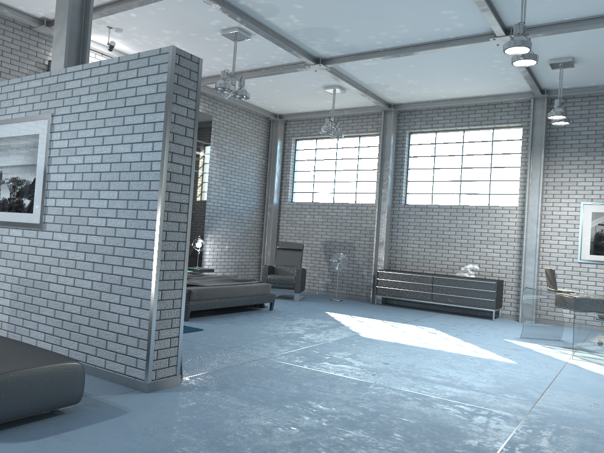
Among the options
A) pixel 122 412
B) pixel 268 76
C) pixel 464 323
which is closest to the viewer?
pixel 122 412

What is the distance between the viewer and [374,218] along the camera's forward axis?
10.8m

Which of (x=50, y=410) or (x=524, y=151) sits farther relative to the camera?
(x=524, y=151)

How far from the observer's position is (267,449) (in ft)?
9.40

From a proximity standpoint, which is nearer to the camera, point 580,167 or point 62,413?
point 62,413

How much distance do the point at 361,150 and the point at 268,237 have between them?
2.91 m

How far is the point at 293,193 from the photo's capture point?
40.0 feet

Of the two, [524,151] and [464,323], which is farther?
[524,151]

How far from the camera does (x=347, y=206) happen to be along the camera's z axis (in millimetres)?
11207

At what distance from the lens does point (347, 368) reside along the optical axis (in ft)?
15.8

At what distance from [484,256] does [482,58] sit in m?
3.62

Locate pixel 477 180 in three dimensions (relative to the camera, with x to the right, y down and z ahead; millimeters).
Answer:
(3333, -879, 9935)

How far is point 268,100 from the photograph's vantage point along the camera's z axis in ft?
35.6

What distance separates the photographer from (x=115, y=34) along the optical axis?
773 centimetres

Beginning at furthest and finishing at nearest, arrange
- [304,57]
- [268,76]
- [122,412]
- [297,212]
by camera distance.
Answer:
[297,212] → [268,76] → [304,57] → [122,412]

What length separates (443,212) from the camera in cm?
1006

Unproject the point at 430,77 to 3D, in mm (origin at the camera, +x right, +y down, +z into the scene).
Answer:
(2136, -2480, 8710)

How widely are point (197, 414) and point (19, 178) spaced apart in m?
2.90

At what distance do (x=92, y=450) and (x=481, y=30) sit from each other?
6.41 meters

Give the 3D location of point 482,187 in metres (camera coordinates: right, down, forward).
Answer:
(3.40, -0.73, 9.88)

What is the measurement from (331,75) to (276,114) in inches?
141

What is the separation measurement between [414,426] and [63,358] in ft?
7.39

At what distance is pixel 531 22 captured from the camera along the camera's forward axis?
21.0 ft
